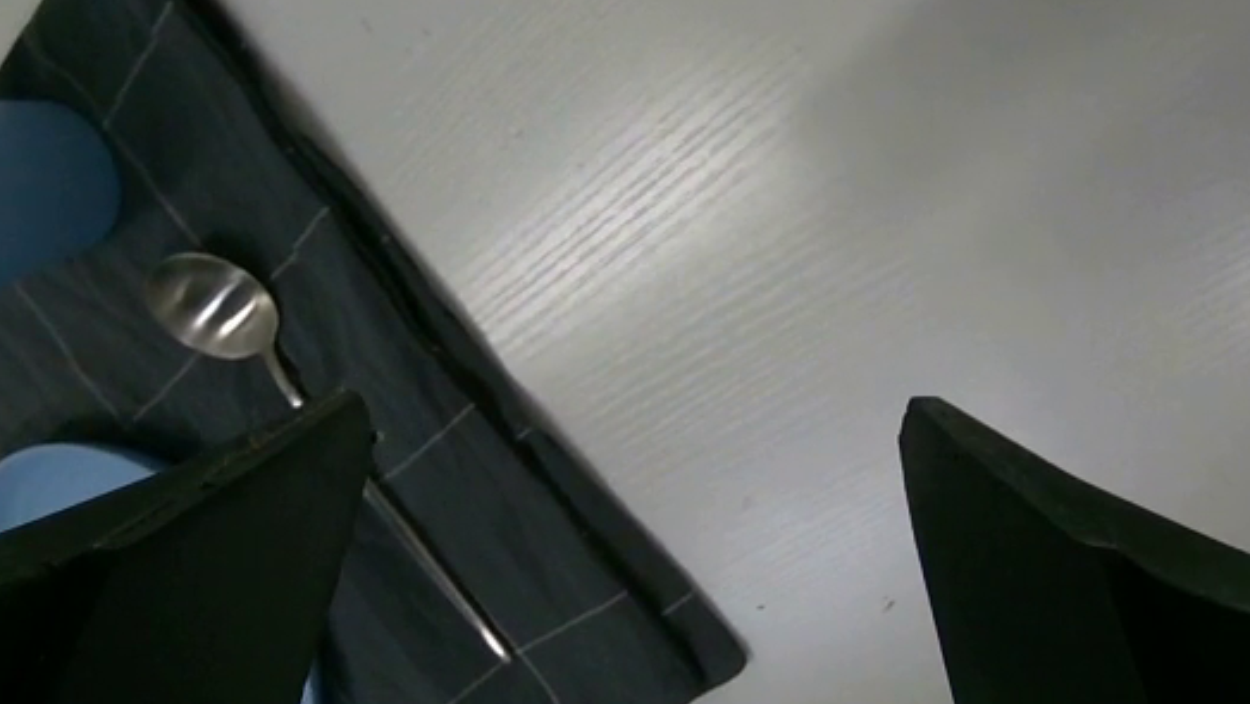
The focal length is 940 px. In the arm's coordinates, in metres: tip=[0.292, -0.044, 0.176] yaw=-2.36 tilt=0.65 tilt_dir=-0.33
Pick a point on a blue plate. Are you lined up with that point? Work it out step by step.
Blue plate: pixel (39, 480)
Spot straight below the gripper: (817, 209)
Error right in the picture ≈ -0.347 m
Error up in the picture ≈ -0.146 m
Picture right, in the arm's axes = (cos(yaw), sin(yaw)) = (cos(-2.36), sin(-2.36)) = (-0.710, -0.704)
Picture up, in the arm's axes = (-sin(yaw), cos(yaw)) = (0.704, -0.710)
Move = error right × picture right + error up × picture up = -0.347 × (-0.710, -0.704) + (-0.146) × (0.704, -0.710) = (0.144, 0.348) m
Goal = tip + move = (0.292, -0.044) + (0.144, 0.348) = (0.436, 0.304) m
Length of the move = √(0.144² + 0.348²) = 0.377 m
Lined up (within 0.02 m)? 0.377 ≥ 0.02, so no
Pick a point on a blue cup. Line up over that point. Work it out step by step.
Blue cup: pixel (3, 192)
Spot straight below the gripper: (817, 209)
Error right in the picture ≈ -0.272 m
Error up in the picture ≈ 0.001 m
Picture right, in the arm's axes = (cos(yaw), sin(yaw)) = (cos(-2.36), sin(-2.36)) = (-0.710, -0.704)
Picture up, in the arm's axes = (-sin(yaw), cos(yaw)) = (0.704, -0.710)
Move = error right × picture right + error up × picture up = -0.272 × (-0.710, -0.704) + 0.001 × (0.704, -0.710) = (0.194, 0.191) m
Goal = tip + move = (0.292, -0.044) + (0.194, 0.191) = (0.486, 0.147) m
Length of the move = √(0.194² + 0.191²) = 0.272 m
Already lined up (within 0.02 m)? 0.272 ≥ 0.02, so no
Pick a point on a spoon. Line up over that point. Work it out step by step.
Spoon: pixel (208, 301)
Spot straight below the gripper: (817, 209)
Error right in the picture ≈ -0.230 m
Error up in the picture ≈ -0.048 m
Picture right, in the arm's axes = (cos(yaw), sin(yaw)) = (cos(-2.36), sin(-2.36)) = (-0.710, -0.704)
Picture up, in the arm's axes = (-sin(yaw), cos(yaw)) = (0.704, -0.710)
Move = error right × picture right + error up × picture up = -0.230 × (-0.710, -0.704) + (-0.048) × (0.704, -0.710) = (0.130, 0.196) m
Goal = tip + move = (0.292, -0.044) + (0.130, 0.196) = (0.422, 0.152) m
Length of the move = √(0.130² + 0.196²) = 0.235 m
Already lined up (within 0.02 m)? 0.235 ≥ 0.02, so no
